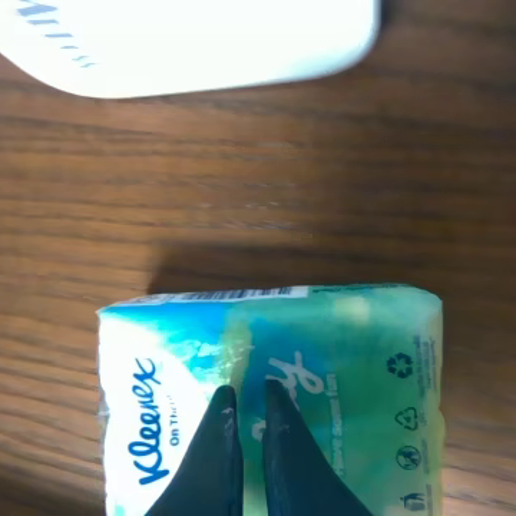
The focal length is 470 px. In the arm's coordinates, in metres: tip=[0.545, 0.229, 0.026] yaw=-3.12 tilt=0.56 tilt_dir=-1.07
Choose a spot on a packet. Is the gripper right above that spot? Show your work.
Packet: pixel (344, 341)
Spot straight below the gripper: (268, 395)
Error right in the image: about 0.021 m
Error up in the image: about 0.018 m
Image right, in the arm's axes = (cos(yaw), sin(yaw)) = (cos(-3.12), sin(-3.12)) = (-1.000, -0.022)
Image up, in the arm's axes = (-sin(yaw), cos(yaw)) = (0.022, -1.000)
Move = error right * image right + error up * image up = 0.021 * (-1.000, -0.022) + 0.018 * (0.022, -1.000) = (-0.021, -0.018) m
Target = tip + move = (0.545, 0.229) + (-0.021, -0.018) = (0.524, 0.211) m
Distance to move = sqrt((-0.021)^2 + (-0.018)^2) = 0.028 m
Lined up (within 0.02 m)? 0.028 >= 0.02, so no
